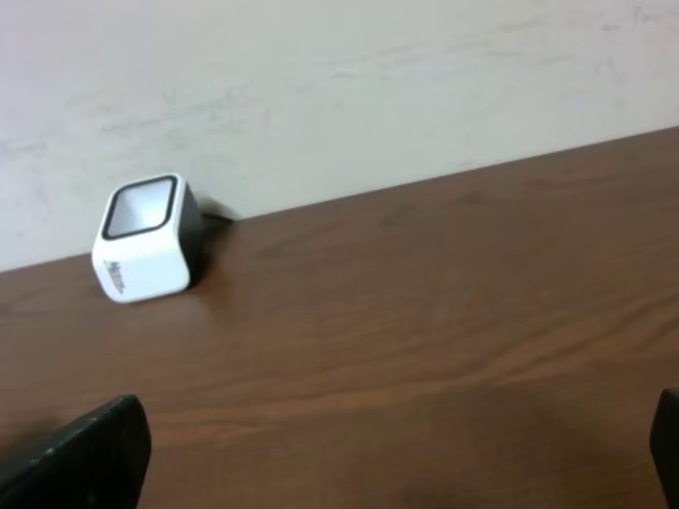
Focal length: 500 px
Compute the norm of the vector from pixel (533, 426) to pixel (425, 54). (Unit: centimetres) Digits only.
41.1
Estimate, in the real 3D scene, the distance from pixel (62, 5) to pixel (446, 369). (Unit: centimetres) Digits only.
51.6
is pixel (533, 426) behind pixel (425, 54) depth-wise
No.
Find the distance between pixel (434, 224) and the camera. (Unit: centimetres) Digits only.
51.1
